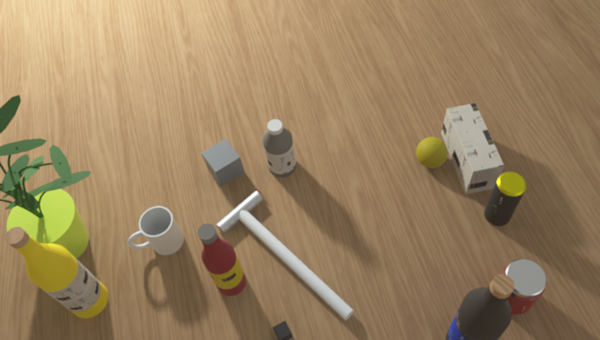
Checking the bottle located at (221, 261) against the ball located at (431, 152), the one with less depth is the bottle.
The jar located at (525, 284) and the spot at (272, 150) differ in depth, and the closer of them is the jar located at (525, 284).
When the spot at (472, 29) and the spot at (497, 171) are compared by camera distance, the farther is the spot at (472, 29).
In camera coordinates, the cube located at (223, 162) has a depth of 1.219 meters.
The spot at (81, 174) is at a depth of 1.058 meters.
